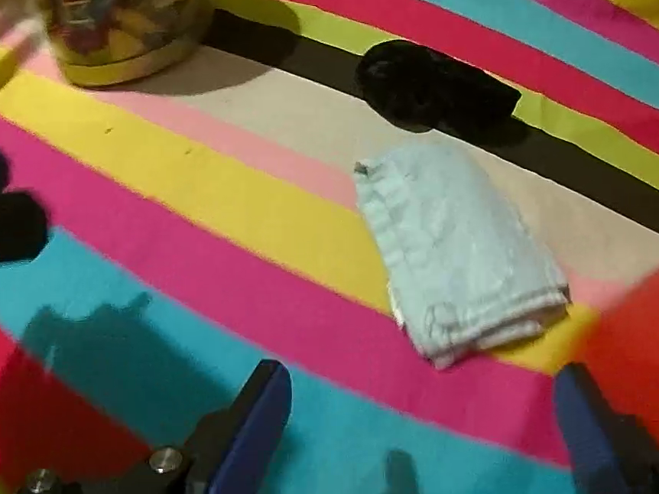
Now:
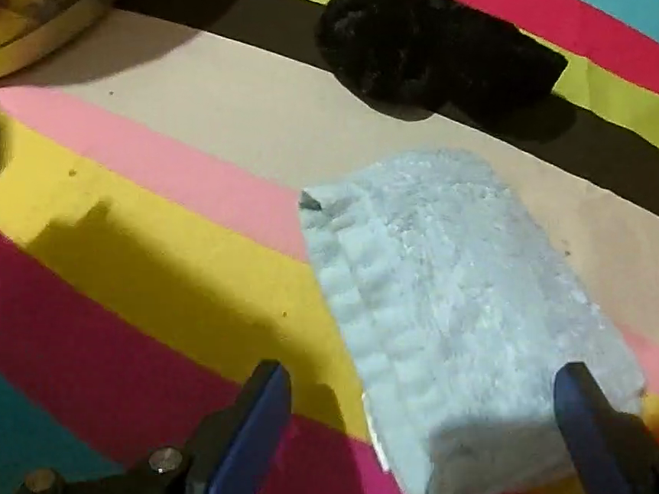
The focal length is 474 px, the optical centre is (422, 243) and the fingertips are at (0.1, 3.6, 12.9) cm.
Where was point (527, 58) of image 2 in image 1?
[492, 92]
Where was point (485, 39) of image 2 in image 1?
[465, 80]
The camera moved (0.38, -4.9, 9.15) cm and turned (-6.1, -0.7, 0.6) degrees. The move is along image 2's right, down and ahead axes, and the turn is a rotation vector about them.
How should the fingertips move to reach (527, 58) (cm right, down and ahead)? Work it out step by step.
Match in image 1: (492, 92)
Lens distortion: too large to triangulate
Estimated depth ≈ 17.6 cm
Right of the camera ≈ 4.2 cm
Down from the camera ≈ -7.4 cm
Offset = (right, down, depth) − fingertips = (4.2, -7.4, 17.6) − (0.1, 3.6, 12.9) = (4.1, -11.0, 4.7) cm
Between the fingers? no
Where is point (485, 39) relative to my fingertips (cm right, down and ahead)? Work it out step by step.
Match in image 1: (465, 80)
Lens distortion: too large to triangulate
Estimated depth ≈ 17.1 cm
Right of the camera ≈ 2.4 cm
Down from the camera ≈ -7.9 cm
Offset = (right, down, depth) − fingertips = (2.4, -7.9, 17.1) − (0.1, 3.6, 12.9) = (2.3, -11.5, 4.2) cm
Between the fingers? no
